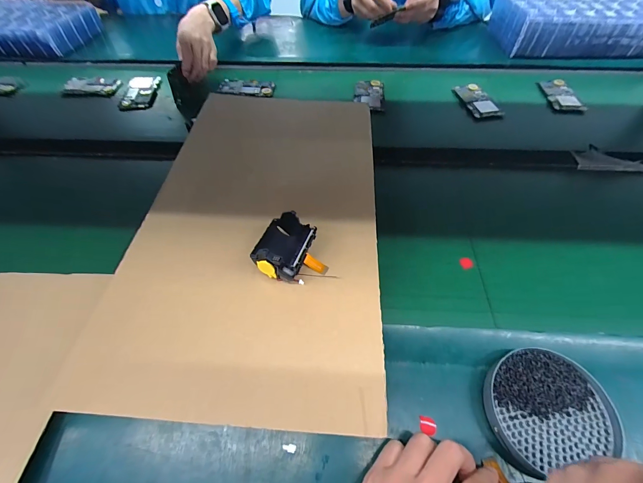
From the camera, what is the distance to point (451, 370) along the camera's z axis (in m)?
0.327

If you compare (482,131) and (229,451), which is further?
(482,131)

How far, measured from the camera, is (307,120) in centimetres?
49.5

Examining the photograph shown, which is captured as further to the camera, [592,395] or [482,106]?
[482,106]

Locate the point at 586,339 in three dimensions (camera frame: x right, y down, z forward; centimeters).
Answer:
(30.2, 11.1, 34.1)

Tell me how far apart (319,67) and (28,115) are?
2.055ft

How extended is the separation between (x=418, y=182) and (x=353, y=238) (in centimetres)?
21.0

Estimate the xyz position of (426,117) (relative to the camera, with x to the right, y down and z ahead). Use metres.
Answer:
(0.214, -0.253, 0.611)

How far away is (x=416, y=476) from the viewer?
0.241m

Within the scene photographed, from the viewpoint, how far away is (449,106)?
24.31 inches

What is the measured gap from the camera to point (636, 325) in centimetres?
35.2

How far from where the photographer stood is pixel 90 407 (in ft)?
1.054

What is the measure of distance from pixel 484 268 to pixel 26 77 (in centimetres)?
99.8

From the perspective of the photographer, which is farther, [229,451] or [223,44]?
[223,44]

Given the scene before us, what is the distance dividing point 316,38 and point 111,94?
1.948 feet

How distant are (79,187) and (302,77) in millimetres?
520

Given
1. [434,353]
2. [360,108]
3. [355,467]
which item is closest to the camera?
[355,467]

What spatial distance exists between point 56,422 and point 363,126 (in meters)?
0.527

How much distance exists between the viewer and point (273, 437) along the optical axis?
0.981 feet

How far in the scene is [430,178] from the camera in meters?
0.512

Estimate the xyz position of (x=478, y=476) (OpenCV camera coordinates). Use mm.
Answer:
(132, 198, 253)

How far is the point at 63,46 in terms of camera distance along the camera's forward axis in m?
0.701

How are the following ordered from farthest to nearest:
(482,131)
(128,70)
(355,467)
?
(128,70)
(482,131)
(355,467)
